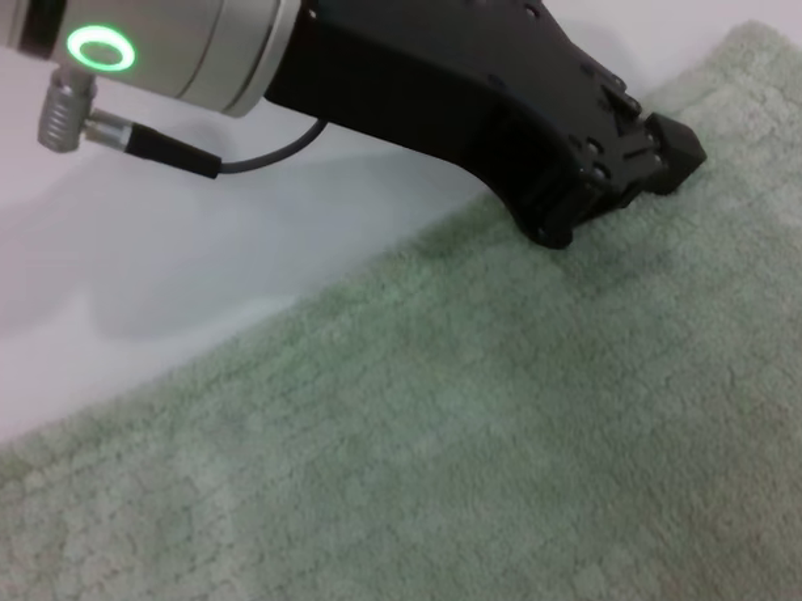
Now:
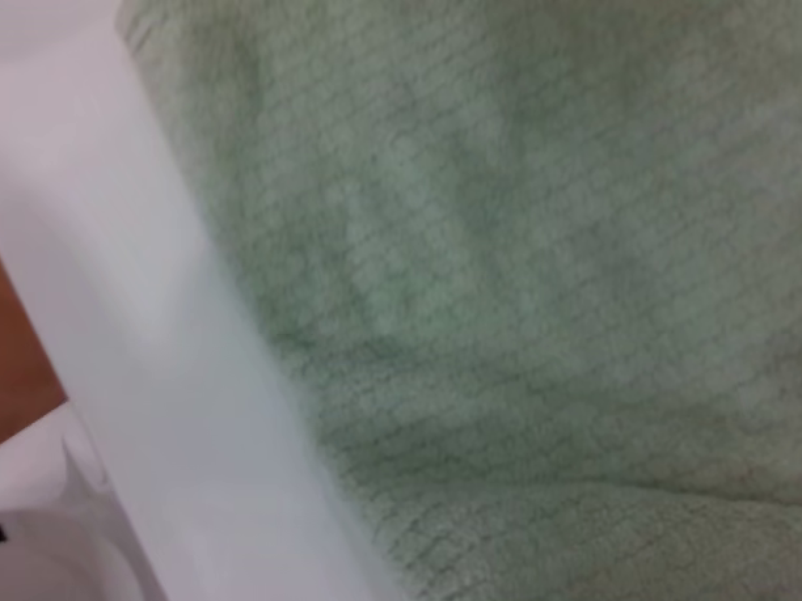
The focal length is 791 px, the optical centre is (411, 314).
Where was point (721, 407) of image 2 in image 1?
out of view
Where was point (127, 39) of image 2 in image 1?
out of view
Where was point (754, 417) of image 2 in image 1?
out of view
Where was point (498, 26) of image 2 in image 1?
[276, 583]
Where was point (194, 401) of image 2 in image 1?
out of view
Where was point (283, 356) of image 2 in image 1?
out of view
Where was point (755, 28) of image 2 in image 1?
[617, 597]
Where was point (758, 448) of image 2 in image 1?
out of view
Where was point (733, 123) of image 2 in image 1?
out of view
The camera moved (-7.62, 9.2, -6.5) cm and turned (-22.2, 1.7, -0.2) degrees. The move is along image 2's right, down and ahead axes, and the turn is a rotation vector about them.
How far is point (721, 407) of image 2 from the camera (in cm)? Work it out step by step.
In image 1: out of view, so can't triangulate
Depth ≈ 27.3 cm
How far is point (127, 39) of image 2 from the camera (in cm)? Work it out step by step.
In image 1: out of view, so can't triangulate
Depth ≈ 30.7 cm
